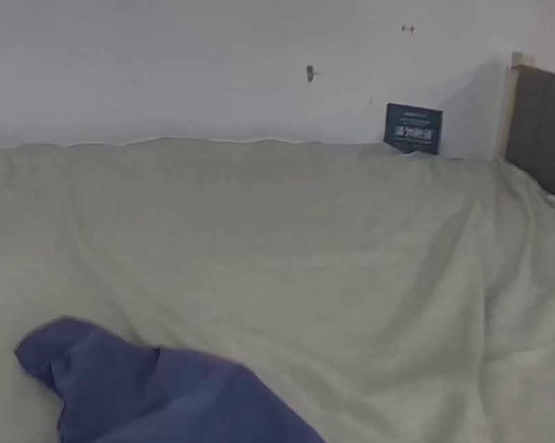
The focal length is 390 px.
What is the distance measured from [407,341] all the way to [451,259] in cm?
19.0

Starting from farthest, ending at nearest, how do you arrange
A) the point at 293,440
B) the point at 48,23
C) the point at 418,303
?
1. the point at 48,23
2. the point at 418,303
3. the point at 293,440

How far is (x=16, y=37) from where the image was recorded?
0.879 meters

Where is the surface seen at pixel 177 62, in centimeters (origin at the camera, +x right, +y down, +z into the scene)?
(-23.9, -43.5, 97.8)

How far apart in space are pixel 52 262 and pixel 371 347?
0.376 m

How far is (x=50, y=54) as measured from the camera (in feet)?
3.017

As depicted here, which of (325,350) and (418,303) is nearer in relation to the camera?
(325,350)

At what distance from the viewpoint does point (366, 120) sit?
109.1 centimetres

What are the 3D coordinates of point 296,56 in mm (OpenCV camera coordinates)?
(74, -437, 1006)

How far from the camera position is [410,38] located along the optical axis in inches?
39.48

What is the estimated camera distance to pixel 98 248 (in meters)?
0.454

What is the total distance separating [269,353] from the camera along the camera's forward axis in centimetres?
33.0

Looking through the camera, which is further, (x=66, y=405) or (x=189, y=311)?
(x=189, y=311)

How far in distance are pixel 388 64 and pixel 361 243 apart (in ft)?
2.344

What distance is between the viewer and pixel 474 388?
319 mm

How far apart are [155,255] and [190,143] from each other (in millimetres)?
545

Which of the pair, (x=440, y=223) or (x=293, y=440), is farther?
(x=440, y=223)

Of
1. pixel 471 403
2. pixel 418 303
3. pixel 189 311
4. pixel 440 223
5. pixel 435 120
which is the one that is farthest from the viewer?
pixel 435 120

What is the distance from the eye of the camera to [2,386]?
246 millimetres

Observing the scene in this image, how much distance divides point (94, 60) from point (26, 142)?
1.119 ft

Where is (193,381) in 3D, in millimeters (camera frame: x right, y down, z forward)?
(-55, 112, 252)

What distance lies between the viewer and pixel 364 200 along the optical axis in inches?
26.29

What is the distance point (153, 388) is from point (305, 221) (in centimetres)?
36.6
